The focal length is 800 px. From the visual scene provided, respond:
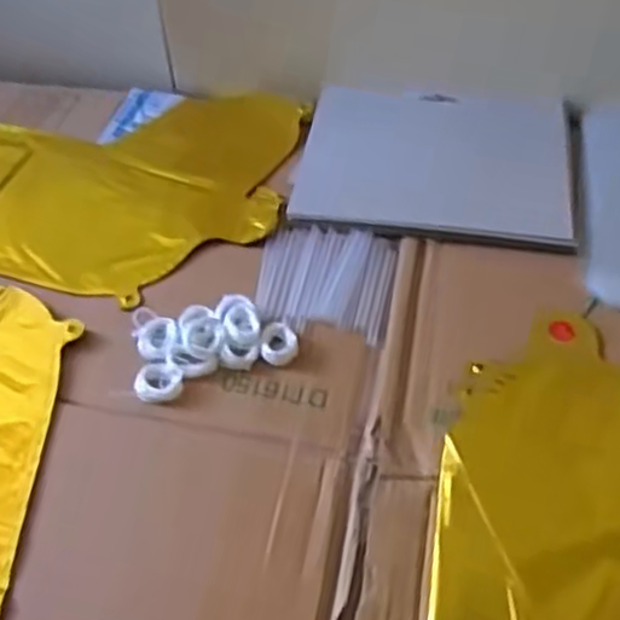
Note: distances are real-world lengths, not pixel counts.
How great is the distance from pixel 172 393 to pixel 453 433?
0.164 m

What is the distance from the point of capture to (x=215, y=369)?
1.605 feet

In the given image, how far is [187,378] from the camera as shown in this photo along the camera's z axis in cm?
48.4

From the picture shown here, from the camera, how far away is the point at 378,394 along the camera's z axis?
481mm

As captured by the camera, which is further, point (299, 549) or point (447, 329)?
point (447, 329)

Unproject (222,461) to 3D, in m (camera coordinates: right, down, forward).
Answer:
(-0.049, 0.085, 0.453)

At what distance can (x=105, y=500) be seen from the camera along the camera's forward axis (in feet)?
1.448

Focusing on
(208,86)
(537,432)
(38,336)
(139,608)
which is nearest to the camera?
(139,608)

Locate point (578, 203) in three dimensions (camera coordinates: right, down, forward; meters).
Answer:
(0.186, -0.075, 0.570)

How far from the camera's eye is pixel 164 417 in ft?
1.546

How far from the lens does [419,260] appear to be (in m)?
0.552

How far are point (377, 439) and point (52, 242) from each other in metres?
0.279

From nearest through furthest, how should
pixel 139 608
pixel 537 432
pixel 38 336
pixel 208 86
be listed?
pixel 139 608 < pixel 537 432 < pixel 38 336 < pixel 208 86

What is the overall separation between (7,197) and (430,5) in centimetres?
40.3

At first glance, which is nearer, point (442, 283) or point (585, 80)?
point (442, 283)

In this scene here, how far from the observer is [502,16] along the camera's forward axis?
70.6 cm

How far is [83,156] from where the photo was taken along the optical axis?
25.21 inches

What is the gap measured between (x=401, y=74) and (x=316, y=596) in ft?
1.582

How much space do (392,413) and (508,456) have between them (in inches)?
2.64

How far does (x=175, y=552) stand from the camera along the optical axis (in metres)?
0.421

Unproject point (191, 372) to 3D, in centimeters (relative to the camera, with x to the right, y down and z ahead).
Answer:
(-7.2, 3.8, 48.6)

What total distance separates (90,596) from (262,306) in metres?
0.201

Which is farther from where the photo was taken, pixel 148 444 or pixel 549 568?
pixel 148 444
